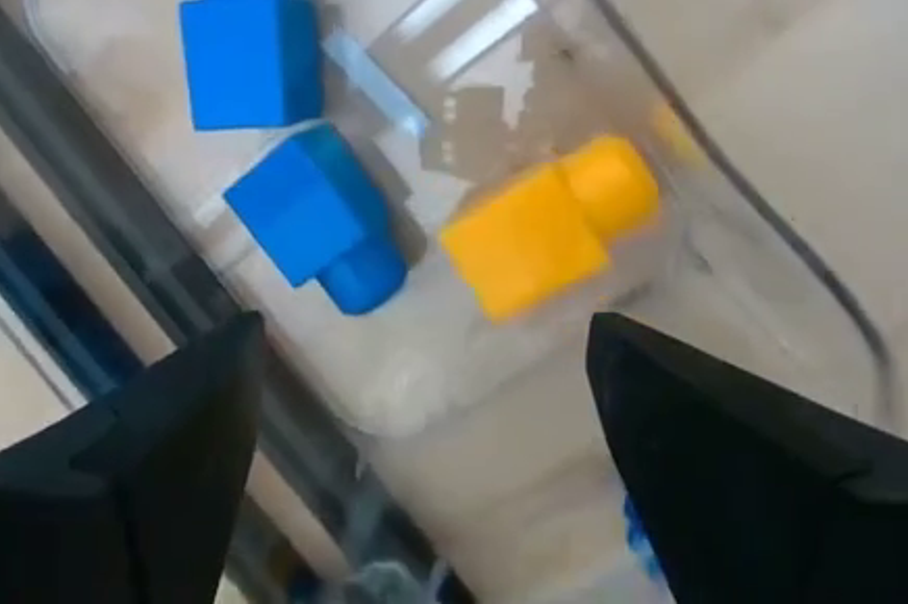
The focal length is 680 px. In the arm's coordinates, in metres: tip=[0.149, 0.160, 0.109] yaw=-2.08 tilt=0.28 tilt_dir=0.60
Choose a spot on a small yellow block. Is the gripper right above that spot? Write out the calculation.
Small yellow block: pixel (521, 242)
Going straight down, the gripper lands at: (476, 235)
Offset right in the image ≈ 0.013 m
Offset up in the image ≈ -0.001 m
Image right, in the arm's axes = (cos(yaw), sin(yaw)) = (cos(-2.08), sin(-2.08)) = (-0.487, -0.873)
Image up, in the arm's axes = (-sin(yaw), cos(yaw)) = (0.873, -0.487)
Move = offset right × image right + offset up × image up = 0.013 × (-0.487, -0.873) + (-0.001) × (0.873, -0.487) = (-0.007, -0.011) m
New position = tip + move = (0.149, 0.160) + (-0.007, -0.011) = (0.142, 0.149) m
Distance to move = √((-0.007)² + (-0.011)²) = 0.013 m
Lined up (within 0.02 m)? 0.013 < 0.02, so yes
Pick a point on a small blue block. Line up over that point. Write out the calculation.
Small blue block: pixel (309, 205)
Going straight down, the gripper lands at: (476, 235)
Offset right in the image ≈ -0.050 m
Offset up in the image ≈ 0.006 m
Image right, in the arm's axes = (cos(yaw), sin(yaw)) = (cos(-2.08), sin(-2.08)) = (-0.487, -0.873)
Image up, in the arm's axes = (-sin(yaw), cos(yaw)) = (0.873, -0.487)
Move = offset right × image right + offset up × image up = -0.050 × (-0.487, -0.873) + 0.006 × (0.873, -0.487) = (0.030, 0.041) m
New position = tip + move = (0.149, 0.160) + (0.030, 0.041) = (0.179, 0.201) m
Distance to move = √(0.030² + 0.041²) = 0.051 m
Already lined up (within 0.02 m)? 0.051 ≥ 0.02, so no
